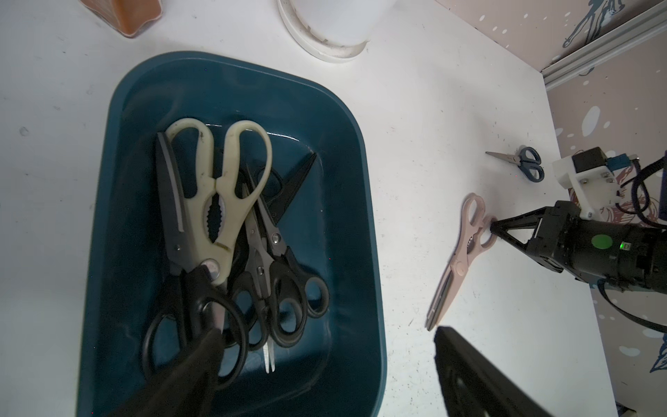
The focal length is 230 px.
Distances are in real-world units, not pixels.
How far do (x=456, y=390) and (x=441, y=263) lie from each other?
247mm

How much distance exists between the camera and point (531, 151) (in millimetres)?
475

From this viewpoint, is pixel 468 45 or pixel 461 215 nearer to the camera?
pixel 461 215

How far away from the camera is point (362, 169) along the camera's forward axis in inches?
7.51

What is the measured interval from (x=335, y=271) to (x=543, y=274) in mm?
429

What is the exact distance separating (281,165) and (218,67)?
90 millimetres

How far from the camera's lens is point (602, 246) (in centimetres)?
23.8

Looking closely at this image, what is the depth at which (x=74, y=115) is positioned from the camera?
16.9 centimetres

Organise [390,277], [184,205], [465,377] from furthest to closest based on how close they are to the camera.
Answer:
[390,277] > [184,205] > [465,377]

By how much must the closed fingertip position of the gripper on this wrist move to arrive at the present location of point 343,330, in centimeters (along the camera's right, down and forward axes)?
(1.2, 5.3, 10.9)

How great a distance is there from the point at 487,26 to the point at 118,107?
0.699 m

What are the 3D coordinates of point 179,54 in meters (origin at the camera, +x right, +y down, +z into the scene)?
(-0.093, -0.087, 0.145)

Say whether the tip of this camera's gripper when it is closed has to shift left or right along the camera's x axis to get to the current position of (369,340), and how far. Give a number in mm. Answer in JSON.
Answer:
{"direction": "right", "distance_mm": 30}

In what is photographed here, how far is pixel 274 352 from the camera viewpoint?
193mm

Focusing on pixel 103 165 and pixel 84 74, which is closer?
pixel 103 165

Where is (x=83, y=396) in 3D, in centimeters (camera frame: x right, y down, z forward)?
(-10.6, 7.7, 10.0)

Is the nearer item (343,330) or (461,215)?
(343,330)

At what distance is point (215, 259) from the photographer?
6.65 inches

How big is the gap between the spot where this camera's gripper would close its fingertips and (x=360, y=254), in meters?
0.099

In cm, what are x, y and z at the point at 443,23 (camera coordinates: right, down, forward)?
(21.1, -31.4, 43.1)

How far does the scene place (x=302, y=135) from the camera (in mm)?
233

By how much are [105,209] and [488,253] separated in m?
0.432

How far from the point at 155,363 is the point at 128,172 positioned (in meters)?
0.121

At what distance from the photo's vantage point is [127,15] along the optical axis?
17.8 cm

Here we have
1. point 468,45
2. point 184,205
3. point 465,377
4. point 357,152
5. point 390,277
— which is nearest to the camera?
point 465,377

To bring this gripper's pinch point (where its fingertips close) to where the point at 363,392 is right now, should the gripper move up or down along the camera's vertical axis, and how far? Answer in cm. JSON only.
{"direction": "down", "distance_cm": 7.6}

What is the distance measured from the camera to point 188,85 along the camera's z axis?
0.162 m
